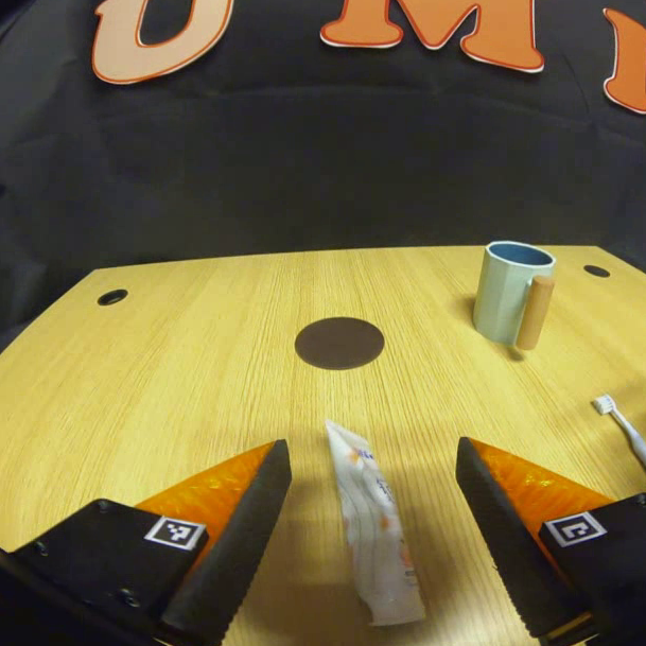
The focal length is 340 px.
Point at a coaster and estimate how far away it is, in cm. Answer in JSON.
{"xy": [341, 342], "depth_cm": 36.1}
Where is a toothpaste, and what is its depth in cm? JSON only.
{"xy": [374, 535], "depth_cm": 16.3}
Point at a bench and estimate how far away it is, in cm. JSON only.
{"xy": [170, 380], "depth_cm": 29.0}
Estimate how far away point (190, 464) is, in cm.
20.9
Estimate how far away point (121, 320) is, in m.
0.378
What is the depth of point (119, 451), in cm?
20.3
